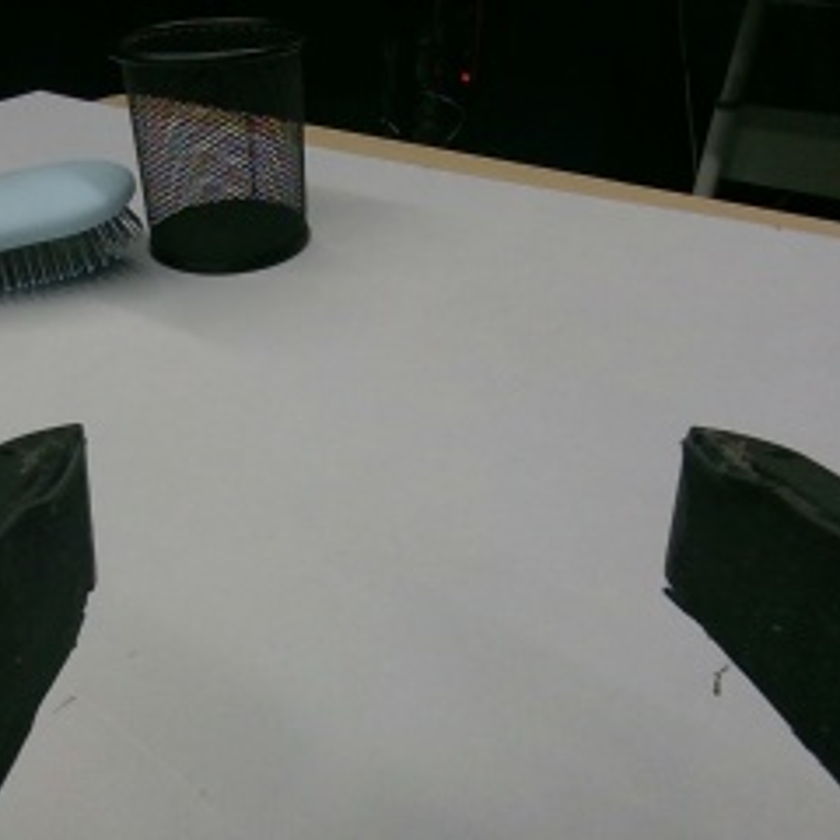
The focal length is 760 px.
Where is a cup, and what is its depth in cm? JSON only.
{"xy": [215, 85], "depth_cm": 31.4}
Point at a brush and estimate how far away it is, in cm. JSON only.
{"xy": [19, 232], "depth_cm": 32.4}
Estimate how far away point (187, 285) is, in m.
0.357
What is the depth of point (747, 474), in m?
0.081
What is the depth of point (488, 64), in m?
1.842
